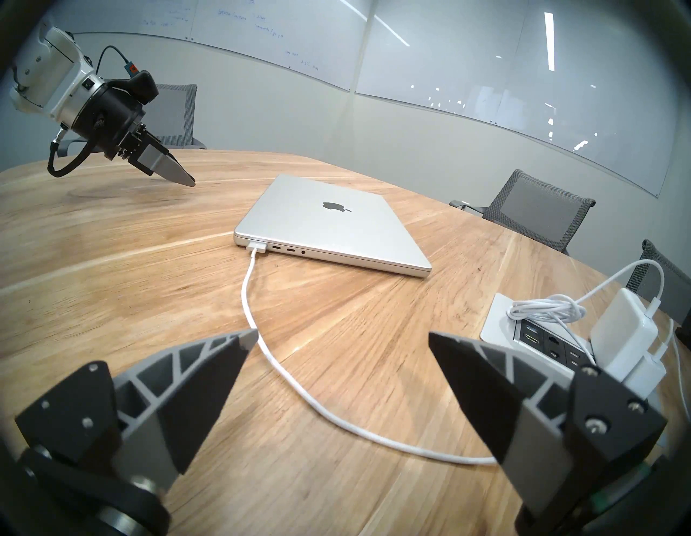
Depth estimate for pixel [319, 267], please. 271 mm
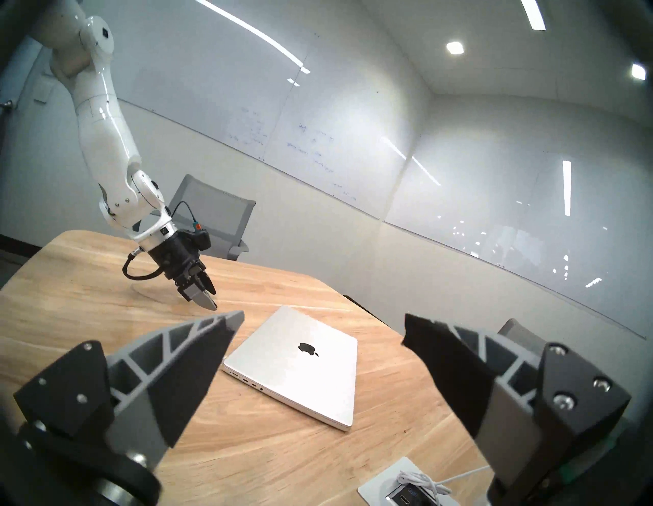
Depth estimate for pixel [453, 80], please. 2671 mm
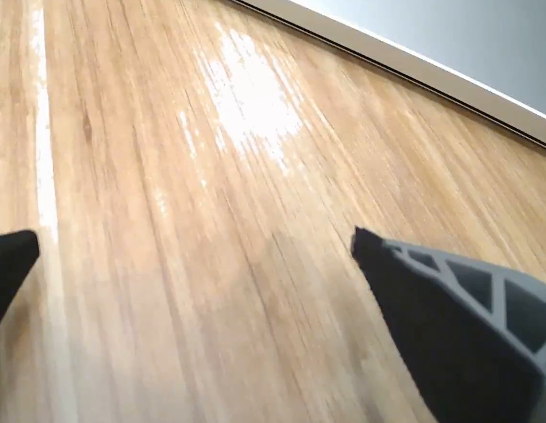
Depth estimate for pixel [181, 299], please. 131 mm
